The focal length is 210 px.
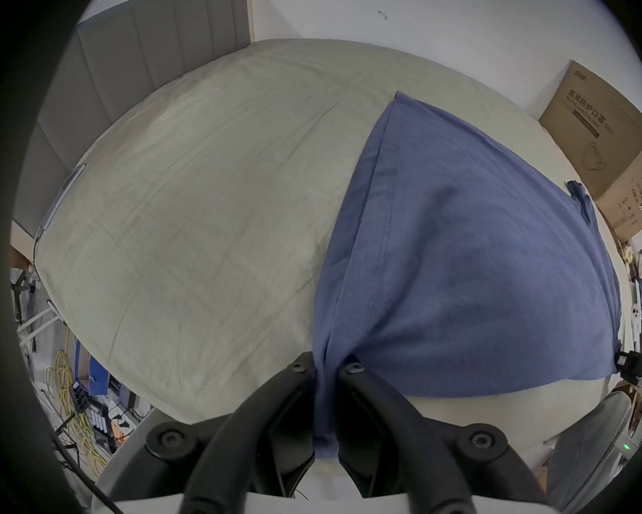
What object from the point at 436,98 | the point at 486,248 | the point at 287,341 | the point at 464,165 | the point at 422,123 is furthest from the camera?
the point at 436,98

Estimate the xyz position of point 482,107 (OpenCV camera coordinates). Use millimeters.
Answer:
(396, -378, 335)

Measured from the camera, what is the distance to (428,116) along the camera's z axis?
0.777 ft

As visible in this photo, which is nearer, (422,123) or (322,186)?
(322,186)

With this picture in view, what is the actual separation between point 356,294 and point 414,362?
0.204 ft

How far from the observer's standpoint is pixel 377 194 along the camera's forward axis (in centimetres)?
16.8

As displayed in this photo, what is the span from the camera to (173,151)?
19.9 centimetres

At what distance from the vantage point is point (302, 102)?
24.0 centimetres

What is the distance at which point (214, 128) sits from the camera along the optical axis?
0.707ft

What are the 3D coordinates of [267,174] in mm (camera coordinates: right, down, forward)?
(-47, -74, 177)

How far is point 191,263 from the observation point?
0.14m

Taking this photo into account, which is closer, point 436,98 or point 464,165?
point 464,165

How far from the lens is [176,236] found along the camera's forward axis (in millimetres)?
149

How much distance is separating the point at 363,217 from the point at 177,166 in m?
0.20

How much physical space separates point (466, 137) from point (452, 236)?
195 mm

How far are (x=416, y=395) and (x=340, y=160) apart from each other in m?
0.21

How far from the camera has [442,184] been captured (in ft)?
0.58

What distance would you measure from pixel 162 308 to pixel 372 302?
149mm

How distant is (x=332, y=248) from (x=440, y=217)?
0.336 feet

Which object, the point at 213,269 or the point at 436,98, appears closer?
the point at 213,269

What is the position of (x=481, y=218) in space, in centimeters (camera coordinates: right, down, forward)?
(15.7, -3.9, 16.6)

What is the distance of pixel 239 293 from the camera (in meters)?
0.13

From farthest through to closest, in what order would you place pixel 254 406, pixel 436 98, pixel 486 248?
pixel 436 98 → pixel 486 248 → pixel 254 406
